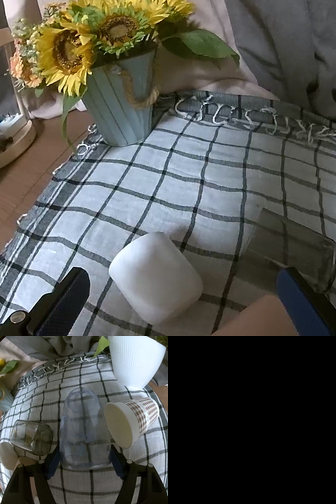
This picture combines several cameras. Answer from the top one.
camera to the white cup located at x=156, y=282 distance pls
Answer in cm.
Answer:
Approximately 16.2 centimetres
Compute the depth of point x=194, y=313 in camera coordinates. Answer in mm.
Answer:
Approximately 186 millimetres
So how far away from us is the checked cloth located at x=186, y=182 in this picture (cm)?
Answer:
Approximately 32.3 centimetres
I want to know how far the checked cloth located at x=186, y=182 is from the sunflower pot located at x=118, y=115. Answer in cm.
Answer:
Approximately 15.3 centimetres
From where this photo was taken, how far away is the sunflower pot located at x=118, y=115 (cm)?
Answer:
Approximately 35.7 centimetres
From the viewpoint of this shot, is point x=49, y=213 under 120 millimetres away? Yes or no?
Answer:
No
